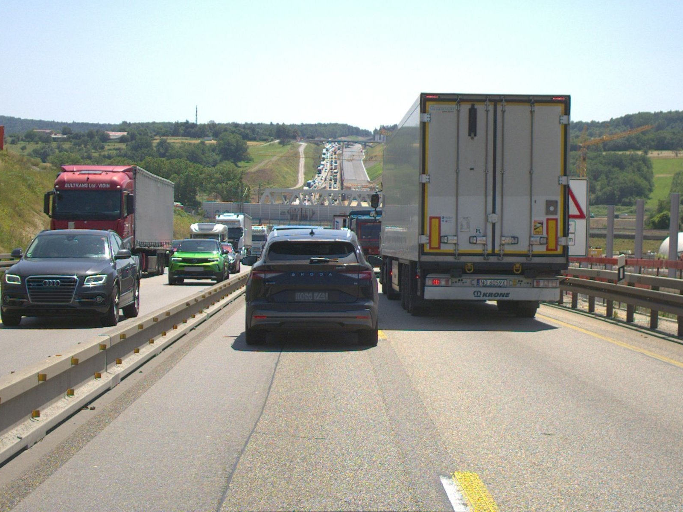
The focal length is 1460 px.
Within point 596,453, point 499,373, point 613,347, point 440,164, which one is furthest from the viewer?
point 440,164

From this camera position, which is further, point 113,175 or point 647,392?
point 113,175

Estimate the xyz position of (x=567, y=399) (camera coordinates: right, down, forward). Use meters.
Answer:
(2.12, 1.34, 13.73)

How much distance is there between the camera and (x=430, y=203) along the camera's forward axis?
24.9m

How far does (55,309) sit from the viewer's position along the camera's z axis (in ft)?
79.8

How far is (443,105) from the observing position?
24.5 metres

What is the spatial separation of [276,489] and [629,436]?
3.71 m

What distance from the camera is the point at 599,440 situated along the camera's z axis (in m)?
11.1

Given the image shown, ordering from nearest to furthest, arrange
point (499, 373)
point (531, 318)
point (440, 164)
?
point (499, 373), point (440, 164), point (531, 318)

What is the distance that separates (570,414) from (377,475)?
4.02 meters

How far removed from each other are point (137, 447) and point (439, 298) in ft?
57.0

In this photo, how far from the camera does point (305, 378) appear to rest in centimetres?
1529

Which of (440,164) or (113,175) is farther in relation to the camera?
(113,175)

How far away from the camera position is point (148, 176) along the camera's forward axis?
51.3 m

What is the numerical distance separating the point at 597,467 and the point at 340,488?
1959 mm

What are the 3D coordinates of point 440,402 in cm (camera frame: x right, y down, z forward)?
(91, 133, 1342)

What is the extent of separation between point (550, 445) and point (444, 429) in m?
1.09

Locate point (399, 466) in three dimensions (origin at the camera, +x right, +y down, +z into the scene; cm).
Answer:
(38, 137, 962)

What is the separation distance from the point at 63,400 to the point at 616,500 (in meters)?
4.73

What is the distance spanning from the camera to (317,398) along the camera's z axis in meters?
13.5

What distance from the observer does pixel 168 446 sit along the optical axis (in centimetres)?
1036

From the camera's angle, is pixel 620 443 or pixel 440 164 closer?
pixel 620 443

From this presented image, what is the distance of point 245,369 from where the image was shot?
1627cm
